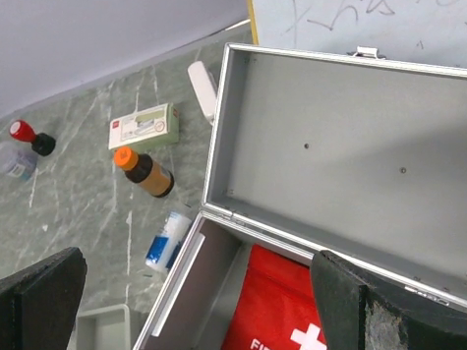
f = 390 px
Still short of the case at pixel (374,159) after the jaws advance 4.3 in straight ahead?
yes
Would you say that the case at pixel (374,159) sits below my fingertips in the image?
no
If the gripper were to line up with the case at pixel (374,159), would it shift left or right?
right
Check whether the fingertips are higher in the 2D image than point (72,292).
yes
